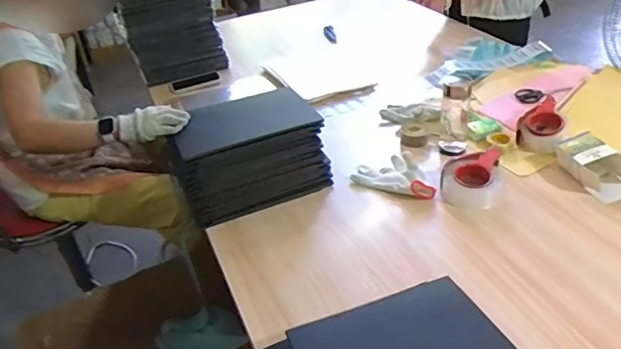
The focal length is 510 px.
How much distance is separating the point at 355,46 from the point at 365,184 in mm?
935

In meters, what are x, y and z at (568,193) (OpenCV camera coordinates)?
(0.548, 0.040, 1.075)

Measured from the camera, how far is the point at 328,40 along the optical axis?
6.338ft

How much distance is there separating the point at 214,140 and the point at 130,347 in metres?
0.773

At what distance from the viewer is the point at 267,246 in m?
1.048

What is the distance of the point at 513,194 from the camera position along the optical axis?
3.466ft

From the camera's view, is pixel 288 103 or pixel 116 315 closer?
pixel 288 103

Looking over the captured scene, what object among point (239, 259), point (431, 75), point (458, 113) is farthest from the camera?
point (431, 75)

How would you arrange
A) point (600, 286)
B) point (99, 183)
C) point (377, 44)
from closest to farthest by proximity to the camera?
point (600, 286)
point (99, 183)
point (377, 44)

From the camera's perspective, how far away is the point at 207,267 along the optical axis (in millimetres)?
1525

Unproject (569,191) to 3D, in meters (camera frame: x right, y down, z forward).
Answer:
(0.556, 0.036, 1.084)

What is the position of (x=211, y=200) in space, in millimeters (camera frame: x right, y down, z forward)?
(-213, 57, 1095)

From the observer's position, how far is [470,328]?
2.459ft

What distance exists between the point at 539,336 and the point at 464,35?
1.416 meters

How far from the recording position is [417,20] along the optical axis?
2024 mm

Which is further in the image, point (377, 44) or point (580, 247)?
point (377, 44)

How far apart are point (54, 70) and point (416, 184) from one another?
3.029ft

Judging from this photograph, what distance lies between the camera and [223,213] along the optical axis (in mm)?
1112

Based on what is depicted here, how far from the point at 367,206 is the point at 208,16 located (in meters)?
0.939

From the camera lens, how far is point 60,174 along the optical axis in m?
1.369

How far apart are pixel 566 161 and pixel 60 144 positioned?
1126mm

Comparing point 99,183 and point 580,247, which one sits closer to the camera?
point 580,247

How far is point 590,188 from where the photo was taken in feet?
3.572
